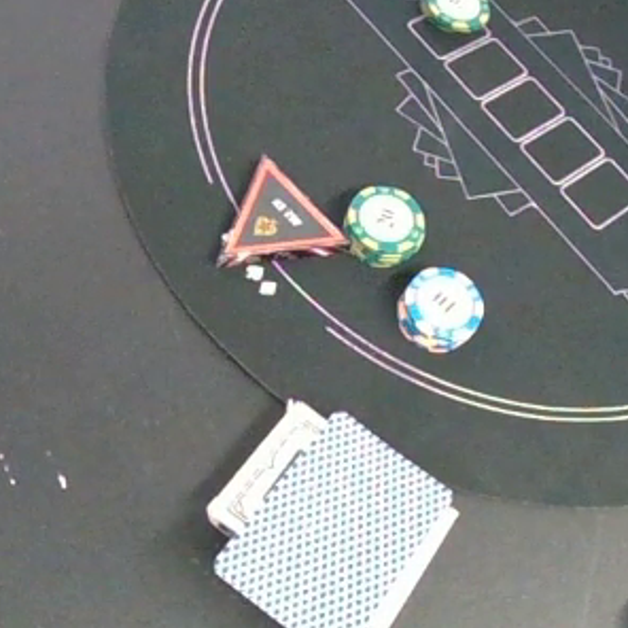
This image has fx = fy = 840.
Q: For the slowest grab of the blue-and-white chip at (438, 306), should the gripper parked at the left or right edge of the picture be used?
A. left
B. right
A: A.
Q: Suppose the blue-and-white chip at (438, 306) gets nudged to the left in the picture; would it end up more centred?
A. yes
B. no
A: A.
